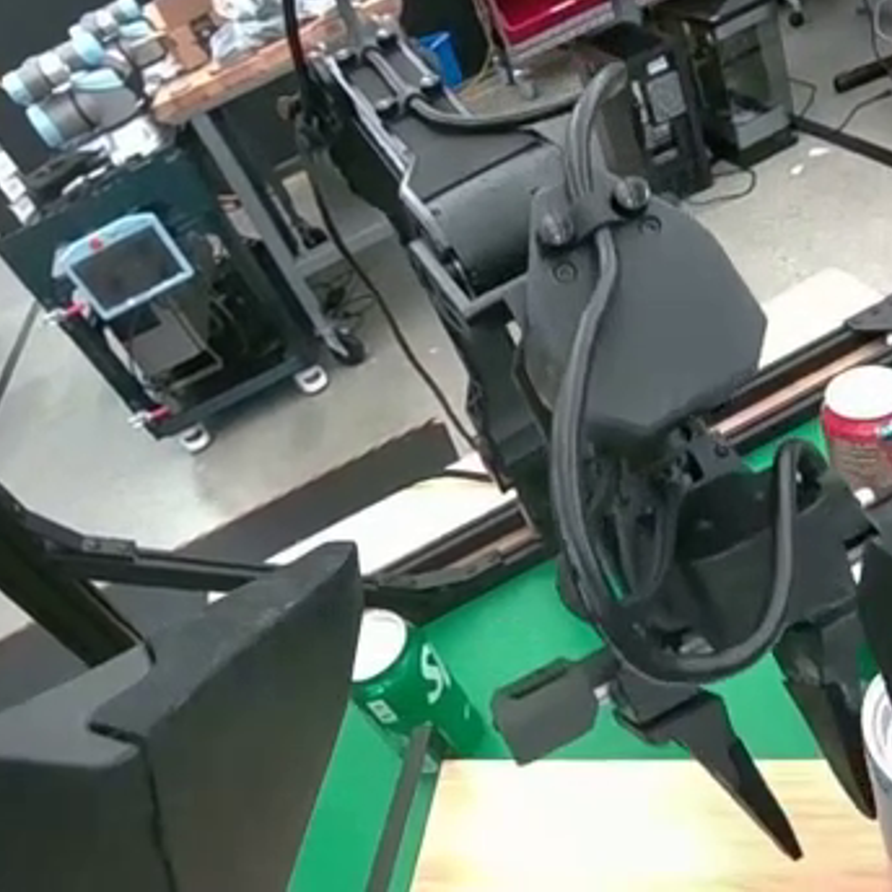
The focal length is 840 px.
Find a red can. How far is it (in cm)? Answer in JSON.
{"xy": [872, 410], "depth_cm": 55.6}
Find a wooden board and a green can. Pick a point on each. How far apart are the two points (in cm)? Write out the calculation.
Wooden board: at (551, 825), depth ≈ 40.2 cm
Green can: at (405, 693), depth ≈ 54.8 cm
Offset across the image ≈ 9.3 cm
Depth offset = 54.8 - 40.2 = 14.6 cm
Total distance = √(offset across the image² + depth offset²) = √(9.3² + 14.6²) = 17.3 cm
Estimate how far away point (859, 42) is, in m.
3.378
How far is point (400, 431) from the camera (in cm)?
250.4
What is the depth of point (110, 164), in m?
2.350
